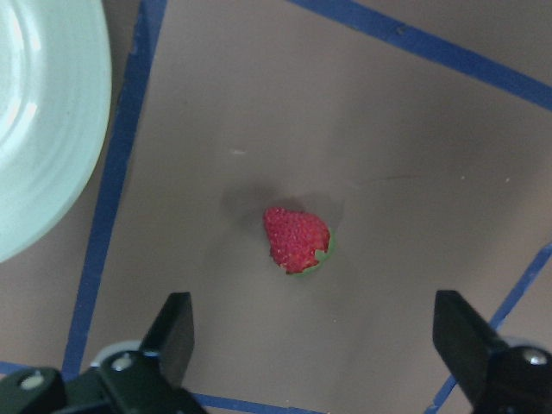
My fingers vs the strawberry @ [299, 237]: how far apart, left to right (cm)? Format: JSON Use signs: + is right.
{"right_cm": -0.4}
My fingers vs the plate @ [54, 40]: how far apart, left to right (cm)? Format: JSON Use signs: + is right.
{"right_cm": -9.8}
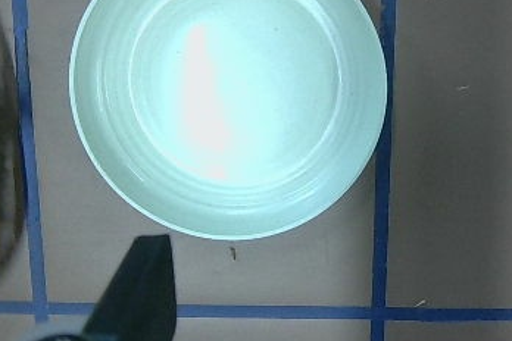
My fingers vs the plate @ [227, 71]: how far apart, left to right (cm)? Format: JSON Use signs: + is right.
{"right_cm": -8.4}
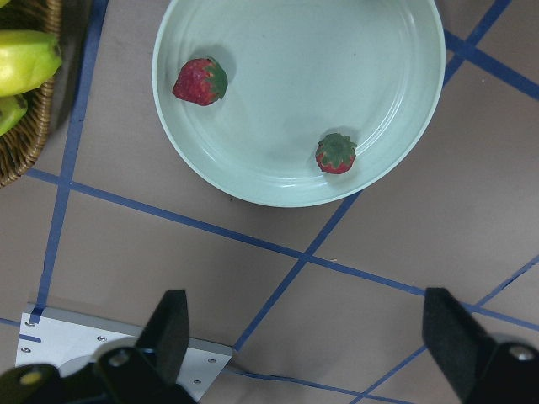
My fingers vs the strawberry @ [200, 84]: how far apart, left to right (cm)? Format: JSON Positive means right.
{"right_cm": -6.3}
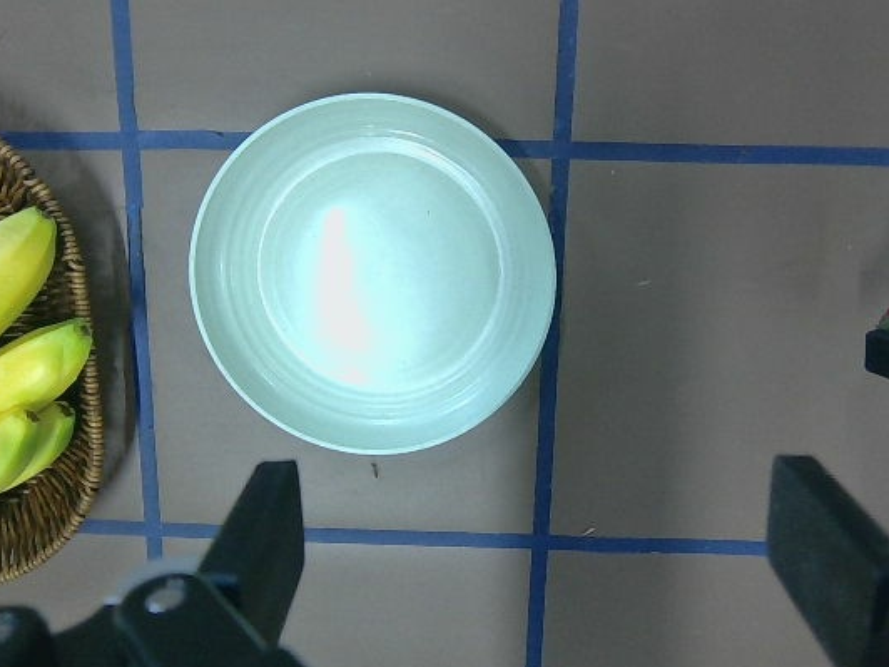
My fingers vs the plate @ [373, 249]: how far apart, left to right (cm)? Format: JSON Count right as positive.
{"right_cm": -7.6}
